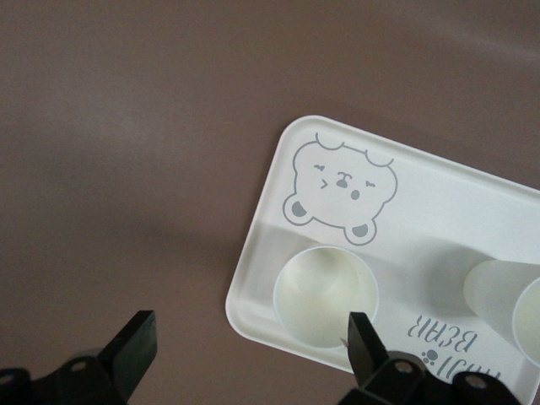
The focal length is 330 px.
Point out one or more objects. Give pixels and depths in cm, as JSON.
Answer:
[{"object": "cup", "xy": [325, 294], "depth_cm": 31.9}]

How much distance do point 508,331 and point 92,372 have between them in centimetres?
27.8

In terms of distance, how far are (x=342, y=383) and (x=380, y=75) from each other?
305 millimetres

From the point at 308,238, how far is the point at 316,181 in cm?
5.5

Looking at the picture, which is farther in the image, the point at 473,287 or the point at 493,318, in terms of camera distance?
the point at 473,287

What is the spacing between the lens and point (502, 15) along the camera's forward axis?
30.9cm

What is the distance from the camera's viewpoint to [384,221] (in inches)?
12.41

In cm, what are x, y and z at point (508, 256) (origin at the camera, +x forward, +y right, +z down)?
(31.5, 22.9, 4.9)

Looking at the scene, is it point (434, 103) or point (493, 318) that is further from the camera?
point (434, 103)

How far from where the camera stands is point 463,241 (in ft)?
1.033

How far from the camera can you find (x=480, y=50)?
12.20 inches

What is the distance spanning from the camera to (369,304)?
0.279 metres

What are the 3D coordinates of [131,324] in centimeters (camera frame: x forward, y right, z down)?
(13.5, -5.9, 4.9)

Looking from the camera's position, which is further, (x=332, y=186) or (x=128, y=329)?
(x=332, y=186)

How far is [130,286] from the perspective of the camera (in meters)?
0.324

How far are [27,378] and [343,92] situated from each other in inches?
11.97

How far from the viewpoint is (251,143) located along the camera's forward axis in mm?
317

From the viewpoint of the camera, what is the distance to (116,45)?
1.035 ft
